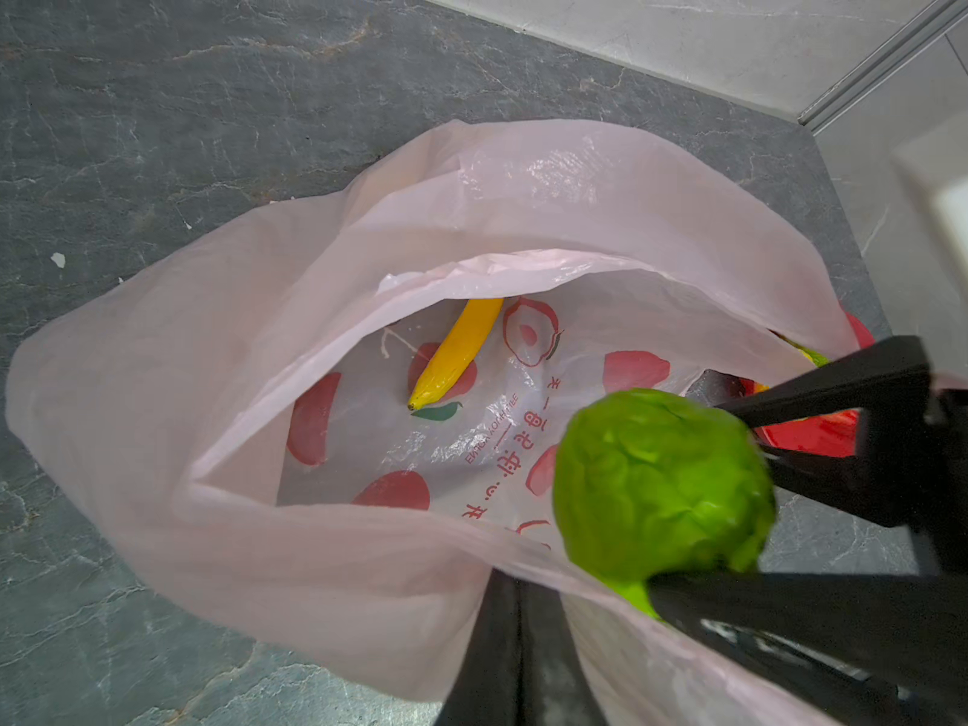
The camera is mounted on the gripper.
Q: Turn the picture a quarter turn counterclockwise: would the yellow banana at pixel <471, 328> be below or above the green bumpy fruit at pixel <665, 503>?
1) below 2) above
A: 1) below
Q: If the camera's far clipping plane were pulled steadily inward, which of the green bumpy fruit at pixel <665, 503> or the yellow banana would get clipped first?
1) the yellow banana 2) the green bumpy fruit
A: 1) the yellow banana
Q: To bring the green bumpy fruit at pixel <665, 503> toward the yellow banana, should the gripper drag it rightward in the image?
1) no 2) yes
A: 1) no
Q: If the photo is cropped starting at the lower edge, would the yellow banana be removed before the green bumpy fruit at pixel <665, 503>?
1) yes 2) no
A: 2) no
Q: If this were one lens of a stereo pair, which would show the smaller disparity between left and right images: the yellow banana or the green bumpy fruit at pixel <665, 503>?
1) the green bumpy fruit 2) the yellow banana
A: 2) the yellow banana
